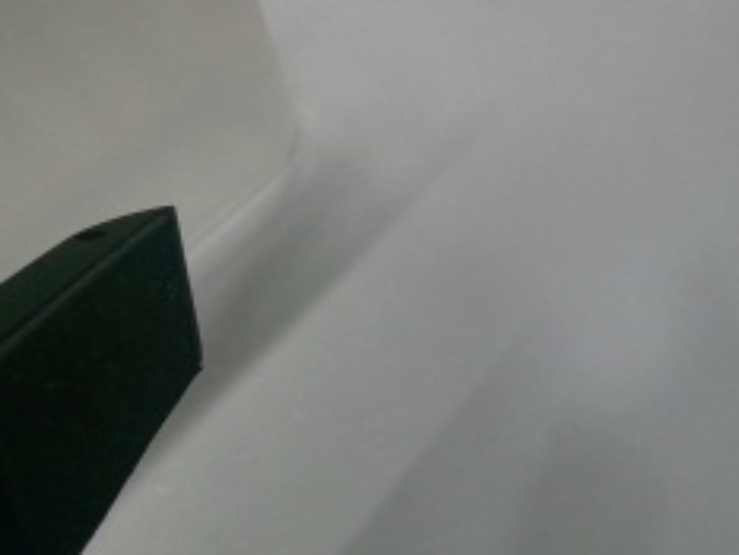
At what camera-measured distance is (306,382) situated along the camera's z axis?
0.523 feet

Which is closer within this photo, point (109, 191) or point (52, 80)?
point (52, 80)

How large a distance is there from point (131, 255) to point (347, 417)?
0.263 ft

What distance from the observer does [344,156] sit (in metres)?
0.19

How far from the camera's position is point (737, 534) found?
11.7cm

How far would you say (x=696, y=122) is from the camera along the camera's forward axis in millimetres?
167

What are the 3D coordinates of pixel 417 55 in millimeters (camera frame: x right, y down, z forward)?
(15, -68, 207)

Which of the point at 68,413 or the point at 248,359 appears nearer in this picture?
the point at 68,413

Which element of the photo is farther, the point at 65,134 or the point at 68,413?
the point at 65,134

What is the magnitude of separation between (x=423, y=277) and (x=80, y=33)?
0.09 meters

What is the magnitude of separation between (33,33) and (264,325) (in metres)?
0.08

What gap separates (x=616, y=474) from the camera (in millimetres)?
129

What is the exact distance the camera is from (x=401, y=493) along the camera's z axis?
0.458ft

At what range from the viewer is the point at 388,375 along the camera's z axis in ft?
0.51

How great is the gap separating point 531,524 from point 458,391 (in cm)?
3.1

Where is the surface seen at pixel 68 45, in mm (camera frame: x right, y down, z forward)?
(-53, -41, 130)

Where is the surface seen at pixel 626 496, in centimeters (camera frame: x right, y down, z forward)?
(4.9, 4.2, 12.6)

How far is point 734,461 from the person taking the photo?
12.3 cm

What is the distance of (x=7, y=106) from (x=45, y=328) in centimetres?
7.7

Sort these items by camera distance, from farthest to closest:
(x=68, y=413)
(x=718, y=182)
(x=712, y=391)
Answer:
(x=718, y=182)
(x=712, y=391)
(x=68, y=413)

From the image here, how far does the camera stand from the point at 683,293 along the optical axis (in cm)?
14.4

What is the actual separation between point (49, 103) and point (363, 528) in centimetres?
10.0

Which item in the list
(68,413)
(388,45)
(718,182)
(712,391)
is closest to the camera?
(68,413)
